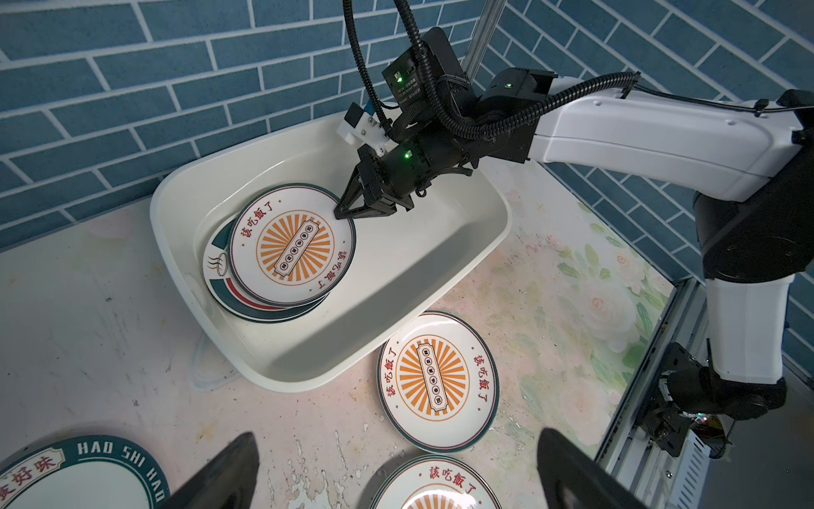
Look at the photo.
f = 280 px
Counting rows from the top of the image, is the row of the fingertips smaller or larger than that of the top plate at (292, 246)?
larger
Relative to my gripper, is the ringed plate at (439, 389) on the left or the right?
right
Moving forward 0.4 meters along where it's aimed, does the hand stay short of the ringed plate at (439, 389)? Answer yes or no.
no
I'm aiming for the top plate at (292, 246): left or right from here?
left
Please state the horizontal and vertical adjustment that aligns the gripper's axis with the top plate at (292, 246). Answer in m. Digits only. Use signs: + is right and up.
-0.145, -0.059
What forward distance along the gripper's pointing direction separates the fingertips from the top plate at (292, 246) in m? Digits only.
0.329
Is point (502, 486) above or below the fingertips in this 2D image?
below
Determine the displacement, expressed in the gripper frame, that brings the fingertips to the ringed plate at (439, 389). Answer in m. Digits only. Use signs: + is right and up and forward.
0.066, -0.229, 0.238
